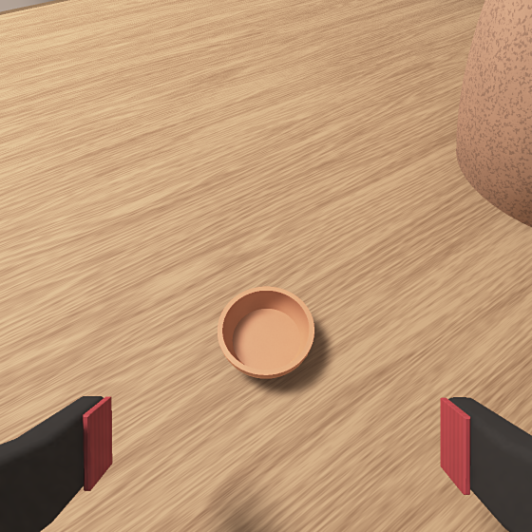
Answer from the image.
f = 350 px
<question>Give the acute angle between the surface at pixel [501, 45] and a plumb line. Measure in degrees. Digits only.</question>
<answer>5</answer>
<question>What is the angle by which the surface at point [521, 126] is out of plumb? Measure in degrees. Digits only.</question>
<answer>11</answer>
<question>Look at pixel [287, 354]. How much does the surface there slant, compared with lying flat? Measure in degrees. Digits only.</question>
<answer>0</answer>
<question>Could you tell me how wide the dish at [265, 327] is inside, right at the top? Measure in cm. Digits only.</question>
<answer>5</answer>
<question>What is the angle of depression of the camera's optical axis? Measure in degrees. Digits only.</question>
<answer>54</answer>
